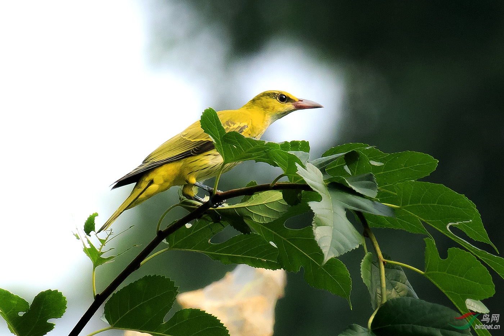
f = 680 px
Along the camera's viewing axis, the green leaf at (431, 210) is 0.655 meters out.
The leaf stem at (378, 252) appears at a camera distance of 0.633 meters.
